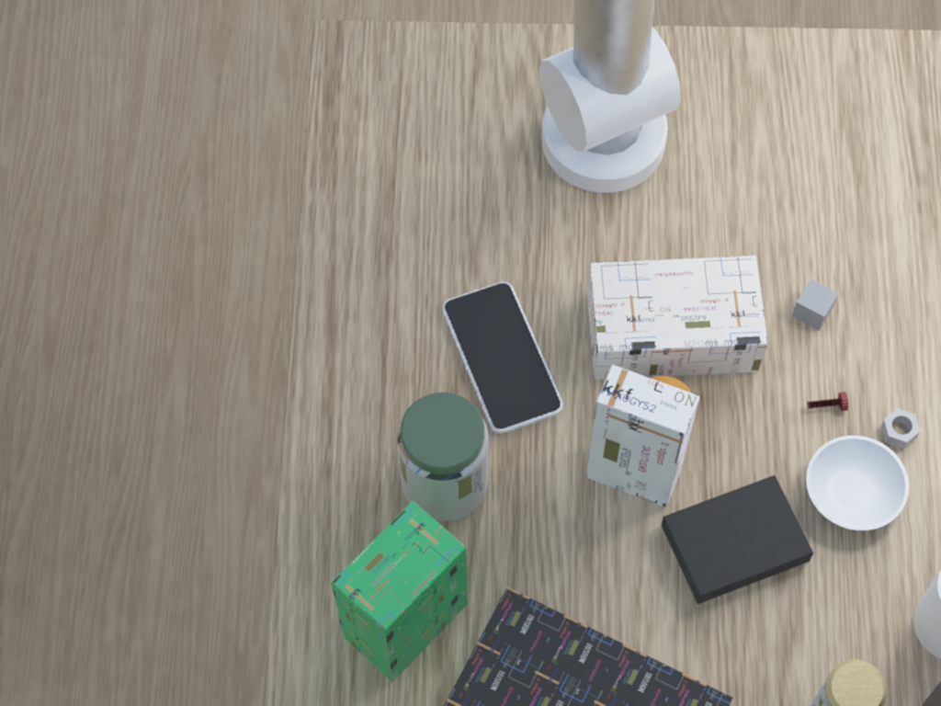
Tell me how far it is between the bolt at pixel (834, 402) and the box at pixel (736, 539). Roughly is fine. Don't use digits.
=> nineteen centimetres
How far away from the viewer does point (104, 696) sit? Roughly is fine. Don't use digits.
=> two hundred forty-seven centimetres
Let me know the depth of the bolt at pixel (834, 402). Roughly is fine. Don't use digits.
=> one hundred eighty-seven centimetres
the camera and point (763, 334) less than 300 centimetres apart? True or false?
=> true
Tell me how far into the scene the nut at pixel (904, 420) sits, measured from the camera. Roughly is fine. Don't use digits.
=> one hundred eighty-seven centimetres
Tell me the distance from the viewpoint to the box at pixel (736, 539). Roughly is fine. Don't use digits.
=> one hundred eighty centimetres
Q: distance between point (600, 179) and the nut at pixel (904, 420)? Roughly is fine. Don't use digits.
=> forty centimetres
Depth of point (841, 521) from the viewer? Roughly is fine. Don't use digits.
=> one hundred eighty-one centimetres
